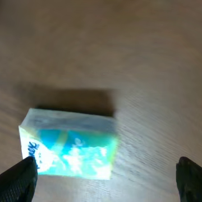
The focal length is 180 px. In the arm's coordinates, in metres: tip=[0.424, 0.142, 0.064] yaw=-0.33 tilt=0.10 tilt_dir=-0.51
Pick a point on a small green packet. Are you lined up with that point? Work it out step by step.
Small green packet: at (69, 144)
Where the gripper would land: (97, 106)
Offset right in the image ≈ -0.022 m
Offset up in the image ≈ -0.013 m
Image right, in the arm's axes = (cos(yaw), sin(yaw)) = (cos(-0.33), sin(-0.33)) = (0.946, -0.324)
Image up, in the arm's axes = (-sin(yaw), cos(yaw)) = (0.324, 0.946)
Move = offset right × image right + offset up × image up = -0.022 × (0.946, -0.324) + (-0.013) × (0.324, 0.946) = (-0.025, -0.005) m
Target = tip + move = (0.424, 0.142) + (-0.025, -0.005) = (0.399, 0.137) m
Distance to move = √((-0.025)² + (-0.005)²) = 0.025 m
Lined up (within 0.02 m)? 0.025 ≥ 0.02, so no
